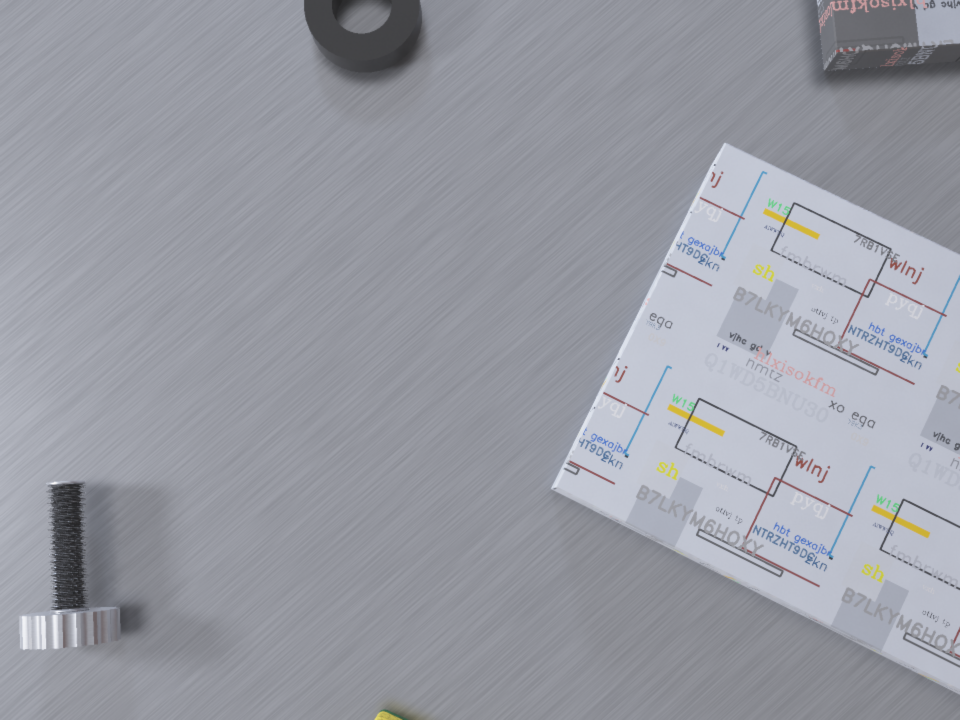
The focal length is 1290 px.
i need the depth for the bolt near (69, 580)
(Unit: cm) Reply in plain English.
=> The distance between the lens and the bolt near (69, 580) is 64.5 centimeters.
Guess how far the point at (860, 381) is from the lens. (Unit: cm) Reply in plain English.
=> The camera's distance to the point at (860, 381) comes out to 62.8 centimeters.
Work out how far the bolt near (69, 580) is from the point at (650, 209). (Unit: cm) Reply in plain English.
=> Measured point to point, the bolt near (69, 580) and the point at (650, 209) are 35.4 centimeters apart.
